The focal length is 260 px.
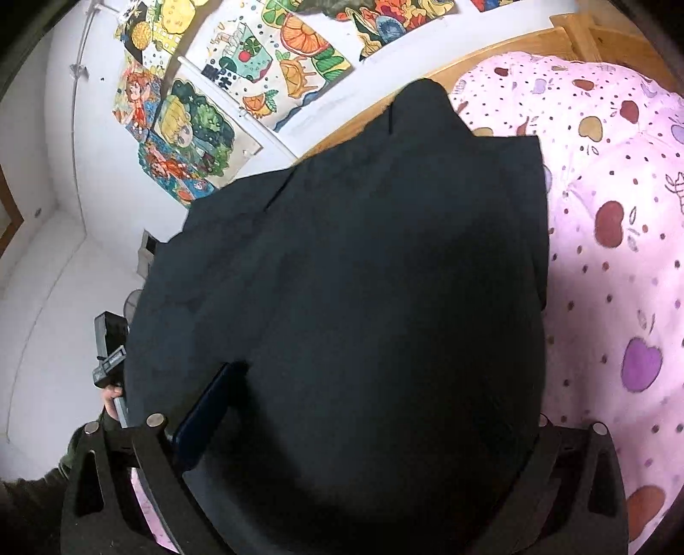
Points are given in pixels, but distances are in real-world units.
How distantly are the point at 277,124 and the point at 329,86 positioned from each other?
16.2 centimetres

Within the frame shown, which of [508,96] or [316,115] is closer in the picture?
[508,96]

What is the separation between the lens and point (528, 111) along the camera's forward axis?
3.81 inches

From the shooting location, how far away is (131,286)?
177.8 centimetres

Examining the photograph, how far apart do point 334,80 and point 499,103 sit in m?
0.420

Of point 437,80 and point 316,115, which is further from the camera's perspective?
point 316,115

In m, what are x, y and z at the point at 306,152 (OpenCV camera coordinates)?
(-0.081, -0.293, 0.512)

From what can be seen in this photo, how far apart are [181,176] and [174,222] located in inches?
12.64

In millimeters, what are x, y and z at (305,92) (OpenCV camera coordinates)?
(-81, -410, 437)

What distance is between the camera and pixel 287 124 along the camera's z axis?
0.510 m

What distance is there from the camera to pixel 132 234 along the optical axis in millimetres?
1162

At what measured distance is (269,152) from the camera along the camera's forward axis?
1.931ft

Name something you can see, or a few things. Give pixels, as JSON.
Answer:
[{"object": "pink apple-print quilt", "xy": [619, 255]}]

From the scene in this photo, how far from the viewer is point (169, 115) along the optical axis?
511 mm

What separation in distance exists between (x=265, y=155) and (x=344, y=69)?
1.014 ft

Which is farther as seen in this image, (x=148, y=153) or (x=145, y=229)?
(x=145, y=229)

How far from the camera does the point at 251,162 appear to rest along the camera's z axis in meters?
0.623

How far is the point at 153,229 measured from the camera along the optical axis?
1.053 meters
